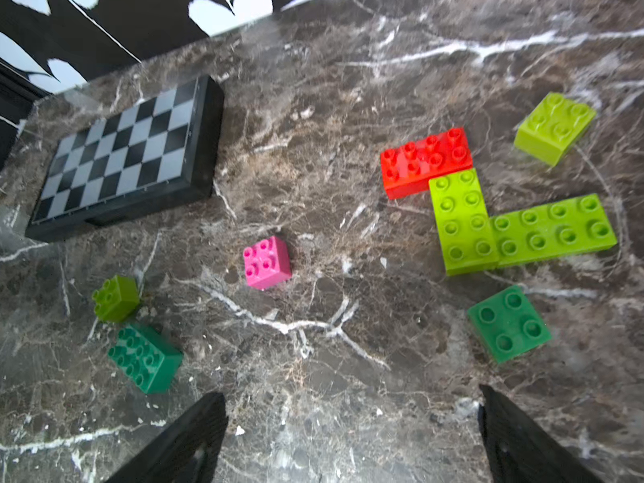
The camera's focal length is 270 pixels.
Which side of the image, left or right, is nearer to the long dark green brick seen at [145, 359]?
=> Left.
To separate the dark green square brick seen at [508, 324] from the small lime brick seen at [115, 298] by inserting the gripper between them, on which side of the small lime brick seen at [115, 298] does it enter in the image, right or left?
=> Right.
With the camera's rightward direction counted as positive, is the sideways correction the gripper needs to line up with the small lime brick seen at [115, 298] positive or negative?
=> Negative.
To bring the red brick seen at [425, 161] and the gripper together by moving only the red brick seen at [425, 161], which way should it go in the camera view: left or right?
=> Left.
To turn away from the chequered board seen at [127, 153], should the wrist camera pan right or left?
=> Right.
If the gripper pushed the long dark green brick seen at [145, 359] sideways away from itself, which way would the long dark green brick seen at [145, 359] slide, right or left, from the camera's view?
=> Left.
